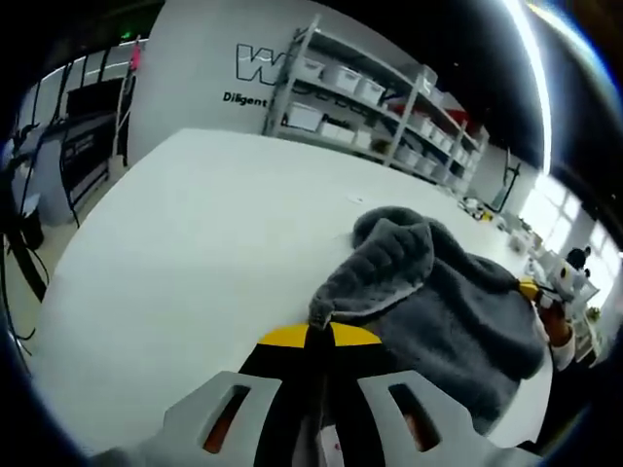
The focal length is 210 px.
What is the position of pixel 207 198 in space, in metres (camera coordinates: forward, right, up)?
(0.260, -0.151, 0.048)

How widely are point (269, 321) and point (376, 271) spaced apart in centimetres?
9.3

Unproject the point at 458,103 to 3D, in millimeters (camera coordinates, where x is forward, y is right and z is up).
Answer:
(3011, 3108, 2823)

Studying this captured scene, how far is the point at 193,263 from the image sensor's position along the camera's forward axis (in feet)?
0.54

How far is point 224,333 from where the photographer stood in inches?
4.82

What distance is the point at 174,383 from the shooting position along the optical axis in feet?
0.25

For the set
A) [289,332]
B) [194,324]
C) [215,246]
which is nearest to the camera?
[289,332]

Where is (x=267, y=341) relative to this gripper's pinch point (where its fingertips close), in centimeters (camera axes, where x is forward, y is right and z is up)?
(-3.7, -2.0, -0.1)

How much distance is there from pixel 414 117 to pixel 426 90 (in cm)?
50.3

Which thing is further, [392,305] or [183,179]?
[183,179]

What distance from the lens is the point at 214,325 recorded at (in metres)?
0.12

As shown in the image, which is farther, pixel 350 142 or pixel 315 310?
pixel 350 142

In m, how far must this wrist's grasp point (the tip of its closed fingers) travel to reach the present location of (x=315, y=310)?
0.007

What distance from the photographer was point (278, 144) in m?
0.73

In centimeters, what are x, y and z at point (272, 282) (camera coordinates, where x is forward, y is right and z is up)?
(17.8, -3.8, -4.4)

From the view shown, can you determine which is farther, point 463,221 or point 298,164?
point 463,221

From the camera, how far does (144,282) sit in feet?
0.41

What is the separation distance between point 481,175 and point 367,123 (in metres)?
3.93

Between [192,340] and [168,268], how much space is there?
74 millimetres

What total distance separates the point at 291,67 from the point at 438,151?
3.17m

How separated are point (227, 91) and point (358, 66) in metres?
1.67

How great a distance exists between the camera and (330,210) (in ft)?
1.12

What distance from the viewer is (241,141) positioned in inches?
24.39

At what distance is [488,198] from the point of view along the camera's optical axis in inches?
155.09

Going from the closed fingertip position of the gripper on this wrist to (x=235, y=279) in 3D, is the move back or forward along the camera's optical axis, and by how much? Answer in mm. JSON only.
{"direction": "forward", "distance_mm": 42}

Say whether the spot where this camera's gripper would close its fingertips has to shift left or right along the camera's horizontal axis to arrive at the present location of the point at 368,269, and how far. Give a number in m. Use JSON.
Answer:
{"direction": "right", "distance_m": 0.045}

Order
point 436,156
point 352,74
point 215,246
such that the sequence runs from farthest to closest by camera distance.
1. point 436,156
2. point 352,74
3. point 215,246
